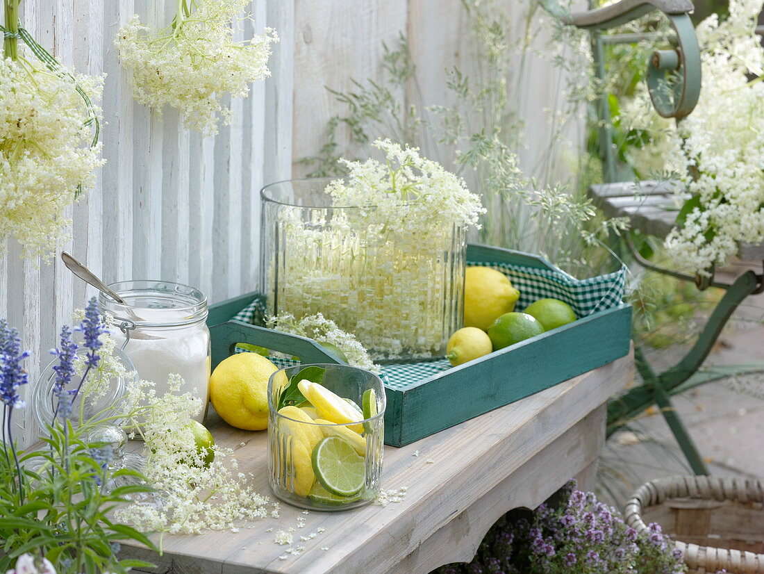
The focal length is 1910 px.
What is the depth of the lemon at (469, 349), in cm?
179.4
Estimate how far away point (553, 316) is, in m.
1.864
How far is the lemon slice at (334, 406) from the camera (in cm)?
158.7
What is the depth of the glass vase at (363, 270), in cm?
180.4
